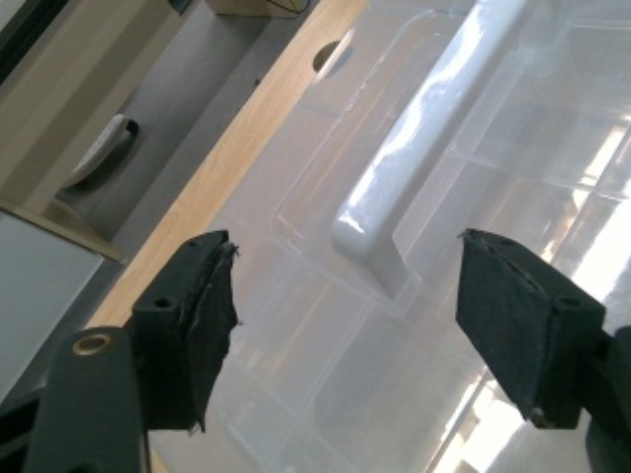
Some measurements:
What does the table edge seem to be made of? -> Light-coloured wood
Between the long white handle located at x=407, y=166 and point x=192, y=129, which is nearer the lens? Return JSON. -> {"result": "long white handle located at x=407, y=166"}
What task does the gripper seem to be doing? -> It seems to be reaching with open jaws for the handle on a clear plastic lid.
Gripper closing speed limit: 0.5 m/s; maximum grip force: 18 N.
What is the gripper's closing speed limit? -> 0.5 m/s
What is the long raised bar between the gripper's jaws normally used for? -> It is a handle for lifting or carrying the thing it is attached to.
